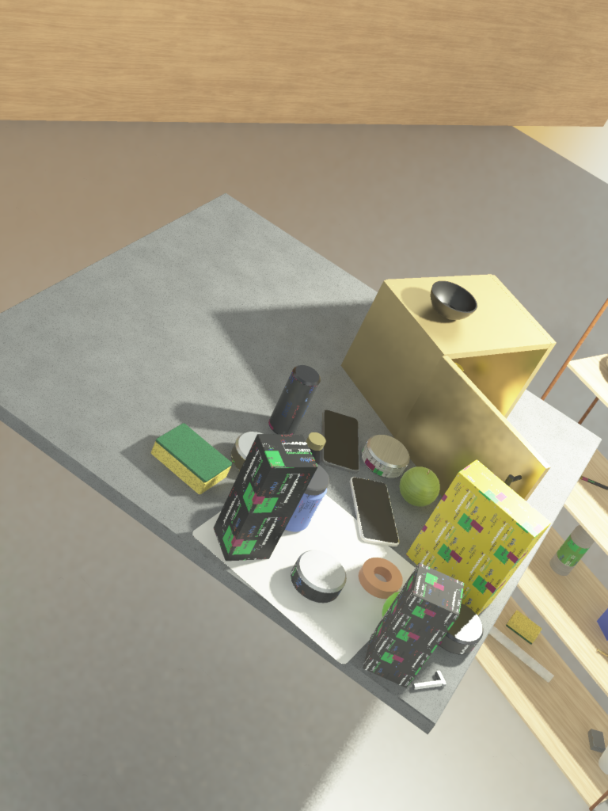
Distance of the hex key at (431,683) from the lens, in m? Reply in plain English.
1.71 meters from the camera.
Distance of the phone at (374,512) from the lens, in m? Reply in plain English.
1.95 meters from the camera.
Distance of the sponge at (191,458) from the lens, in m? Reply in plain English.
1.84 meters from the camera.
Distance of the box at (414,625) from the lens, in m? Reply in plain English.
1.62 meters from the camera.
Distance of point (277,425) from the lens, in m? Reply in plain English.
2.01 meters from the camera.
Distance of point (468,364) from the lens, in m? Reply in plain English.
2.36 meters from the camera.
